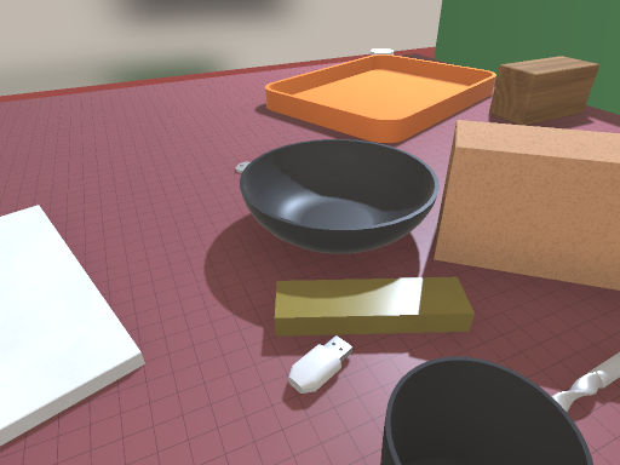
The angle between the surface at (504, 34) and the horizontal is 90°.
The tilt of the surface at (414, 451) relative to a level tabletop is 87°.
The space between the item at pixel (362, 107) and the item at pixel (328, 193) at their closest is 10.8 centimetres.
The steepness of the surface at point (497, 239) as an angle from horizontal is 90°.
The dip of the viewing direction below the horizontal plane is 34°.
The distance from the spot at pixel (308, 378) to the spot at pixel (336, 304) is 4.9 centimetres.
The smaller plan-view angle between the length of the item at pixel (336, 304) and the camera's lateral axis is 1°.
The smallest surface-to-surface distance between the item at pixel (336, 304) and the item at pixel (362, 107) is 25.1 centimetres.
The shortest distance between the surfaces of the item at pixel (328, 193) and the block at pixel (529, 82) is 24.9 centimetres.
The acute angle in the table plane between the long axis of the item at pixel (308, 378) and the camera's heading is 45°.
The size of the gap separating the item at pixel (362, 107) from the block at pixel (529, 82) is 3.2 centimetres.
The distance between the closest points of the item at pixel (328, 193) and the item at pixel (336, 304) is 2.0 centimetres.
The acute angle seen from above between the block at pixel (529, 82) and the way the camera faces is 66°.
